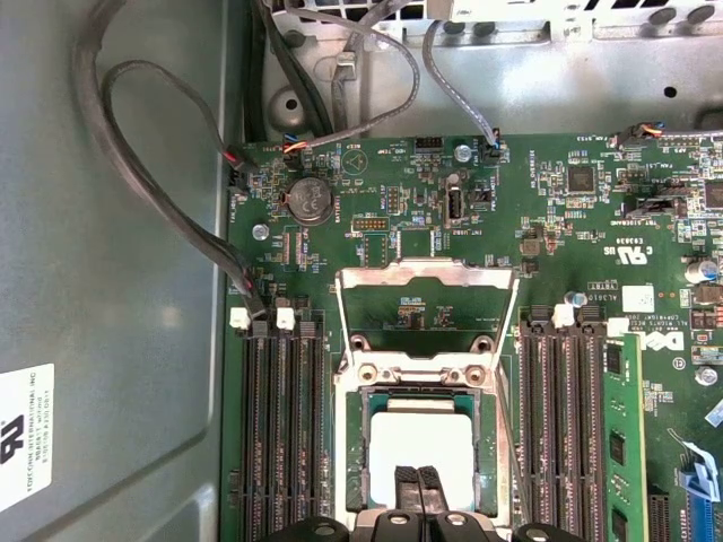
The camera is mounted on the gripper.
Please report the distance between the lens and the point at (471, 108). (in cm) Digits only.
15.2
Work out how far the point at (55, 516) is from the camera's viewpoint. (in cm) Digits only.
11.2
Could you work out the distance between the point at (471, 108) and the point at (659, 141) in cm? Digits only.
10.7
